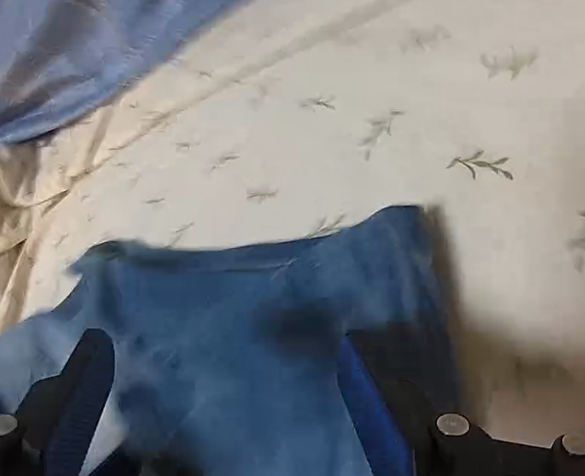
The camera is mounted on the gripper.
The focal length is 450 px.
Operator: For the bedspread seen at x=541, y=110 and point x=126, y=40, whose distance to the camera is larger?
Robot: point x=126, y=40
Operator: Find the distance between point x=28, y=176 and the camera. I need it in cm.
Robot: 48.7
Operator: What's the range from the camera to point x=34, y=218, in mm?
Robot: 471
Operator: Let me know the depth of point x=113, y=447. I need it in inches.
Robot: 8.4
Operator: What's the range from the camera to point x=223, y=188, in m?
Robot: 0.266
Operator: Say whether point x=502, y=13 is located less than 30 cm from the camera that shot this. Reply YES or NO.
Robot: YES
